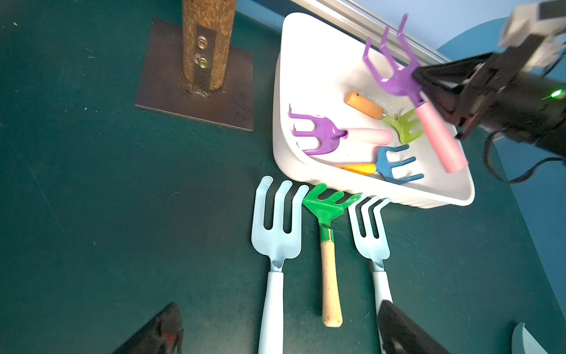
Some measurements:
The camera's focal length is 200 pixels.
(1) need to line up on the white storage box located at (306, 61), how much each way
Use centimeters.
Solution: 4.5 centimeters right, then 11.4 centimeters up
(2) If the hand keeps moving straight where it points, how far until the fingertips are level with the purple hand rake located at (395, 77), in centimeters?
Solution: roughly 25.2 centimeters
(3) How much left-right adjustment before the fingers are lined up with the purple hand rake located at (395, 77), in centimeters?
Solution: 16.3 centimeters right
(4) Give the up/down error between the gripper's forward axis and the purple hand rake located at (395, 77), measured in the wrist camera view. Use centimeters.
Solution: 9.1 centimeters up
